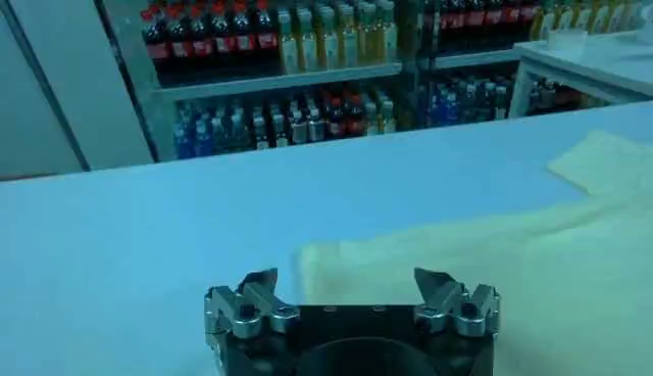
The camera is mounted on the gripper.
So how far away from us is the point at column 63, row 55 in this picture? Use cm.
Roughly 174.3cm

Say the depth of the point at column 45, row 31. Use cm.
Roughly 167.1cm

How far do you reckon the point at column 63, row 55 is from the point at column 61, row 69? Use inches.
Roughly 3.2in

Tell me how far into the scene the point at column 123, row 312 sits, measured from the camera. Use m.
Roughly 0.320m

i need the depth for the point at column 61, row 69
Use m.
Roughly 1.778m

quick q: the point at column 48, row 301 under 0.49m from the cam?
Yes

